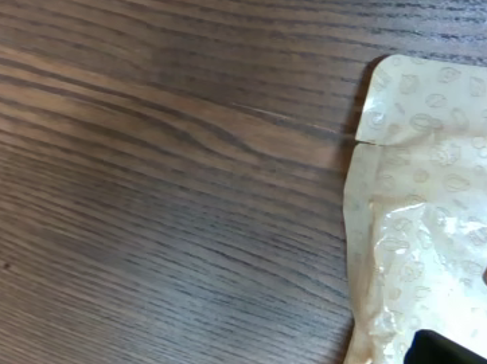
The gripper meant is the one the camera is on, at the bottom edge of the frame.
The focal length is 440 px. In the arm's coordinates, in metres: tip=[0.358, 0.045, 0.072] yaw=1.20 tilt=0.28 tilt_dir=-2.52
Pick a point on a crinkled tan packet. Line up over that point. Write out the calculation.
Crinkled tan packet: pixel (483, 182)
Spot straight below the gripper: (236, 224)
Gap right in the picture ≈ 0.081 m
Gap up in the picture ≈ 0.024 m
Picture right, in the arm's axes = (cos(yaw), sin(yaw)) = (cos(1.20), sin(1.20)) = (0.362, 0.932)
Picture up, in the arm's axes = (-sin(yaw), cos(yaw)) = (-0.932, 0.362)
Move = gap right × picture right + gap up × picture up = 0.081 × (0.362, 0.932) + 0.024 × (-0.932, 0.362) = (0.007, 0.084) m
Target = tip + move = (0.358, 0.045) + (0.007, 0.084) = (0.365, 0.129) m
Distance to move = √(0.007² + 0.084²) = 0.084 m
Lined up before the move (within 0.02 m)? 0.084 ≥ 0.02, so no
